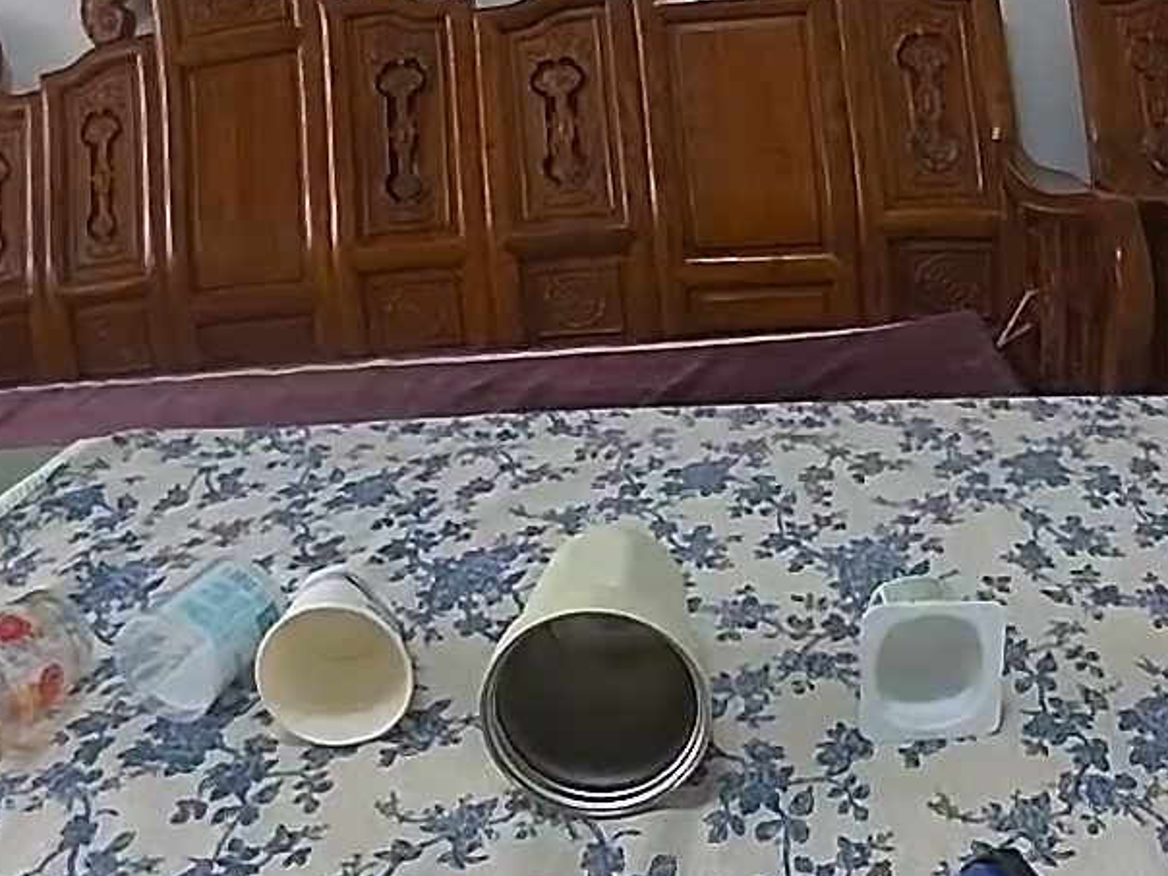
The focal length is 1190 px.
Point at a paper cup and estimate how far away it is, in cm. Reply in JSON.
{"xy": [331, 666], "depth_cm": 54.7}
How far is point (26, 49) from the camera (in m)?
1.763
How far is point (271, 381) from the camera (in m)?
1.608
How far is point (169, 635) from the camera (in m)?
0.574
